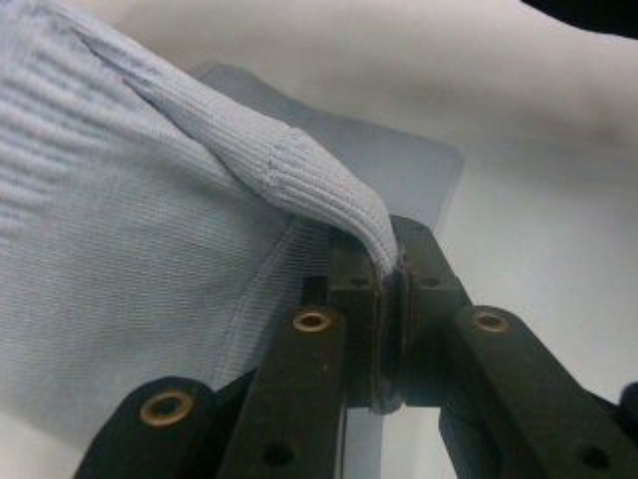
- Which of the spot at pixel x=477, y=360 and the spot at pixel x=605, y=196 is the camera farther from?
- the spot at pixel x=605, y=196
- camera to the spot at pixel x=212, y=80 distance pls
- approximately 219mm
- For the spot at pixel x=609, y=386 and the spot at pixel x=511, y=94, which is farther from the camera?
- the spot at pixel x=511, y=94
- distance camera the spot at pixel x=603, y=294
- approximately 183mm
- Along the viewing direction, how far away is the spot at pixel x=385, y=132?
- approximately 222mm
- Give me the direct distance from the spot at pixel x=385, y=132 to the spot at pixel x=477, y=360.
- approximately 175mm
